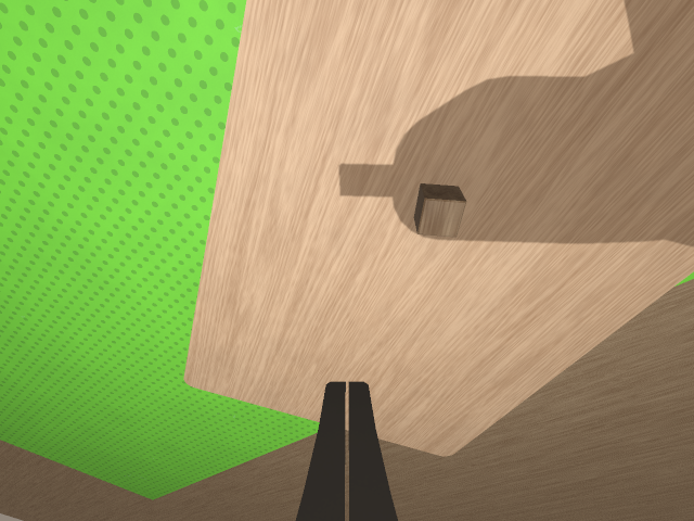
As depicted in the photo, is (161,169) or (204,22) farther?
(161,169)

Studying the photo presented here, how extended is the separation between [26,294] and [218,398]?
0.240 meters

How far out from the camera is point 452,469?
178.2 centimetres

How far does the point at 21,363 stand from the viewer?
418 mm

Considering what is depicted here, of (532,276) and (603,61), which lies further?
(532,276)

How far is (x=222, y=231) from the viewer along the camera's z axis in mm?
282

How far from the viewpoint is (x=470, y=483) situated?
73.40 inches

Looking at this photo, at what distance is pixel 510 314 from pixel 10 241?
0.475 meters

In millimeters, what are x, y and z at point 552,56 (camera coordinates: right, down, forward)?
(122, -121, 195)

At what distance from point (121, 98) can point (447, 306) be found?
1.010 feet

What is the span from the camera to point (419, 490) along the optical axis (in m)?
1.961

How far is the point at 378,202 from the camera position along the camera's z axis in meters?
0.256

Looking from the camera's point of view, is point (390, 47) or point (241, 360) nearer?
point (390, 47)

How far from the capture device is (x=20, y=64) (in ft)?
0.715

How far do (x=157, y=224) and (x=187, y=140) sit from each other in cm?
8.5

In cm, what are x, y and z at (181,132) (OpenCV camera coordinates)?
(-11.9, -9.2, 23.6)

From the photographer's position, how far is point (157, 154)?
0.247m
